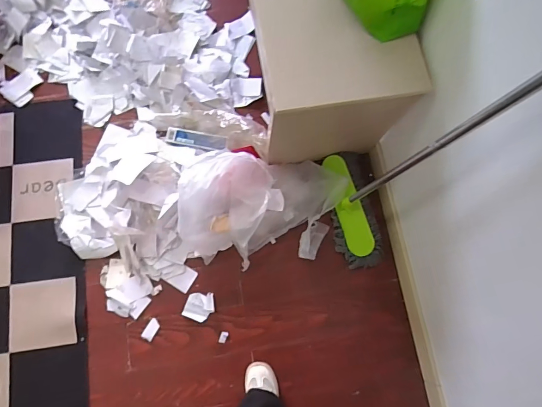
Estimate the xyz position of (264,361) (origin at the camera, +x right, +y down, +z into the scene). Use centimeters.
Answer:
(-2.3, 51.6, 117.9)

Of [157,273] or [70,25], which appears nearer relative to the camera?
[157,273]

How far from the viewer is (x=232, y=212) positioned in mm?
1202

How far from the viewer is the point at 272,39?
0.967 metres

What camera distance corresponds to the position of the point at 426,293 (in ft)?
3.748

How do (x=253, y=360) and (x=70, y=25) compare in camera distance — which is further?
(x=70, y=25)

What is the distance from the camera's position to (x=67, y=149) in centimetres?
131.7

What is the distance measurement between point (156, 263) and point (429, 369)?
3.100ft

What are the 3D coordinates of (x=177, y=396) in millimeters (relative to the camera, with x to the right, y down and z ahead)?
(-302, 623, 1156)

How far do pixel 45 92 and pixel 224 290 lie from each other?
1.028 metres

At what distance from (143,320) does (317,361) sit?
23.54 inches

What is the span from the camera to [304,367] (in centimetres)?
119.6

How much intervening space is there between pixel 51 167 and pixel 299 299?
1.015 meters

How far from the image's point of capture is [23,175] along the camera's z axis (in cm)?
129.0

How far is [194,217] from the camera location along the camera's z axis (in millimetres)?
1170

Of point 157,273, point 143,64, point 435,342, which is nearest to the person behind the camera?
point 435,342

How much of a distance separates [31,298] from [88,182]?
1.434 feet

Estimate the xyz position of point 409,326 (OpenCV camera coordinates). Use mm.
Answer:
(459, 410, 1228)

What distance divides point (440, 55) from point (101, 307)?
49.60 inches

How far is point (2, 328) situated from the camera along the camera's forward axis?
1.178 meters

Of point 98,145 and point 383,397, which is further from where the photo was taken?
point 98,145

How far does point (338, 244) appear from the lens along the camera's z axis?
127.5 centimetres

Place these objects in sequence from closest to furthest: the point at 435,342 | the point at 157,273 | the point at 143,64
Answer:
the point at 435,342 → the point at 157,273 → the point at 143,64
